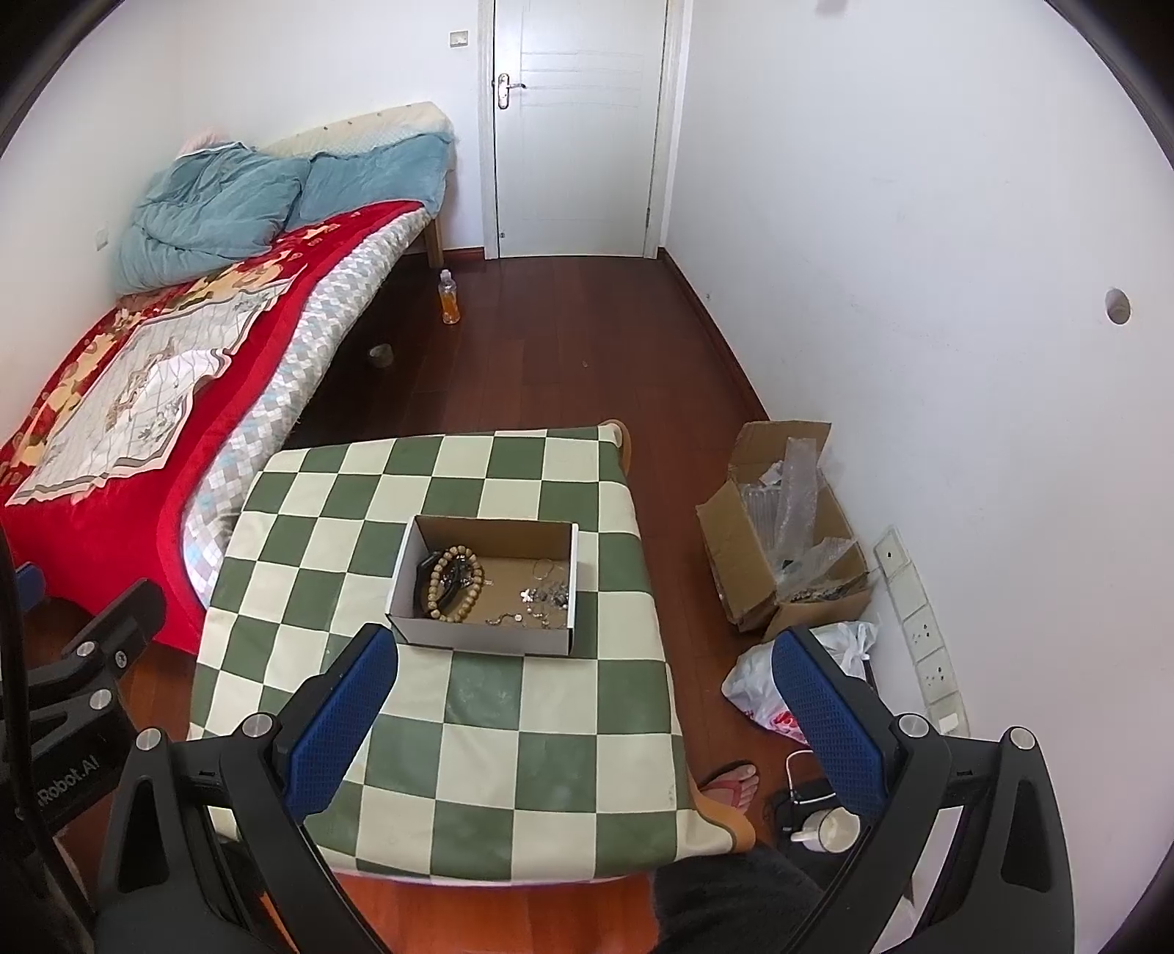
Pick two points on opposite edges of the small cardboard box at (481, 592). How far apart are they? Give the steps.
Real size ≈ 13.9 cm
Endpoints: (478, 651), (486, 519)
Apparent size = √((486 - 478)² + (651 - 519)²) = 132 px
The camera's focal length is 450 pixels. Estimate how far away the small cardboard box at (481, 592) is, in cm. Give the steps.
Distance = focal length × real size / apparent size = 450 × 13.9 / 132 = 47.4 cm
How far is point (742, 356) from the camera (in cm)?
141.9
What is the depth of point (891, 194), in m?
0.581
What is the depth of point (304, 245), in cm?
123.0
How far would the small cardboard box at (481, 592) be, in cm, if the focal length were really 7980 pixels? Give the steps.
Distance = focal length × real size / apparent size = 7980 × 13.9 / 132 = 840.3 cm
